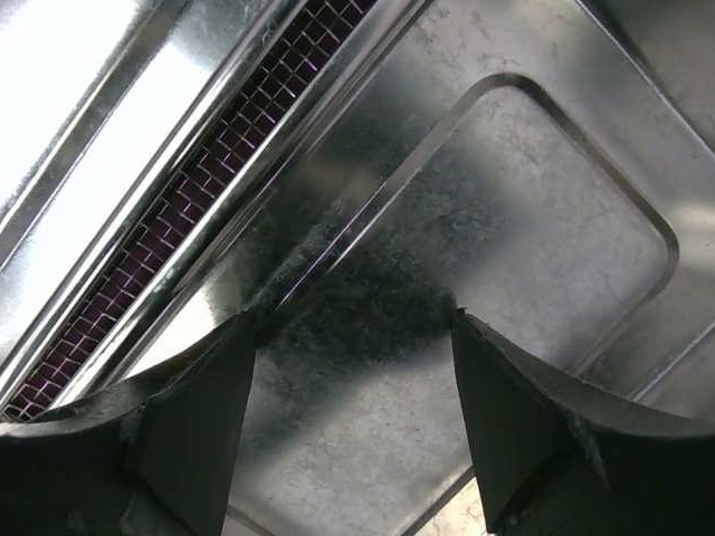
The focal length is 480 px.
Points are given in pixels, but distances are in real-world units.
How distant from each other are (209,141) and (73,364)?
8.2 cm

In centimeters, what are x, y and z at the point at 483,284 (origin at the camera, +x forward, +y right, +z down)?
(15.6, 4.1, 0.5)

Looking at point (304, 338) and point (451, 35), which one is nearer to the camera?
point (451, 35)

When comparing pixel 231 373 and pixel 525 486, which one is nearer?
pixel 525 486

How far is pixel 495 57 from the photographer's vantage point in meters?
0.138

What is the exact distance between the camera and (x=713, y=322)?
16.6 cm

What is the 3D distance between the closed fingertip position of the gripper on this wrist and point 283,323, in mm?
23

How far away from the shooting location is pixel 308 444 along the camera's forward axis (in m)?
0.166

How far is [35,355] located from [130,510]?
102 millimetres

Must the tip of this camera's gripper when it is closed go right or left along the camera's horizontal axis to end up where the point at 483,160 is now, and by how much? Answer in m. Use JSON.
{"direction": "right", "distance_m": 0.039}

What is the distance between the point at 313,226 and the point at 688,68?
0.111m

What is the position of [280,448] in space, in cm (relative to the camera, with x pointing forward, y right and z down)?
(16.5, -2.6, 6.2)

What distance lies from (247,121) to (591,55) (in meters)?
0.100

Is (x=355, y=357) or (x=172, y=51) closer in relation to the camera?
(x=172, y=51)

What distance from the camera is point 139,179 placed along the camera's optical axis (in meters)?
0.136

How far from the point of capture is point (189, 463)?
0.294 ft

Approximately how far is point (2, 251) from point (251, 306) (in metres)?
0.073

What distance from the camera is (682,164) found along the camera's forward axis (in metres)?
0.148

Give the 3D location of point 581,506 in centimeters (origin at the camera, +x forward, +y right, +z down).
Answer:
(6.4, 3.0, 3.2)

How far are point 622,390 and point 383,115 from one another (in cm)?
12.8

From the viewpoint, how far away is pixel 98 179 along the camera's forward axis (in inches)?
5.34

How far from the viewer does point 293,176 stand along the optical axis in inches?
5.57

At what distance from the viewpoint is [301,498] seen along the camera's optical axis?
0.564 ft

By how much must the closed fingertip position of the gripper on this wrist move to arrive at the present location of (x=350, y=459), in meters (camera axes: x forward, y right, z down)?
(0.019, -0.001, 0.050)

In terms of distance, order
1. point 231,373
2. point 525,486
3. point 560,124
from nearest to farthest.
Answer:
point 525,486, point 231,373, point 560,124

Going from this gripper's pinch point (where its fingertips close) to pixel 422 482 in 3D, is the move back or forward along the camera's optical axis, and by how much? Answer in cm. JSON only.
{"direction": "forward", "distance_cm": 2.5}

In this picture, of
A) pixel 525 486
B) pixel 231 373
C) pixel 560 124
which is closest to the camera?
pixel 525 486
